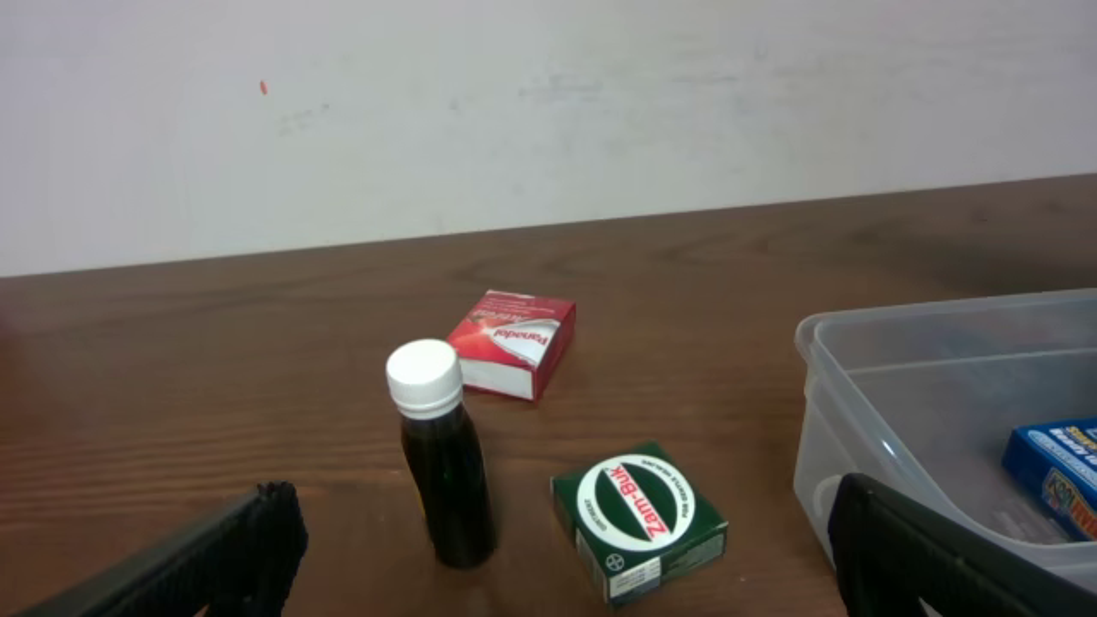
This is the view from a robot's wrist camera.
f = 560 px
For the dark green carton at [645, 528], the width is 6.1 cm.
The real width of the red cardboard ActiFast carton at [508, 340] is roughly 7.4 cm.
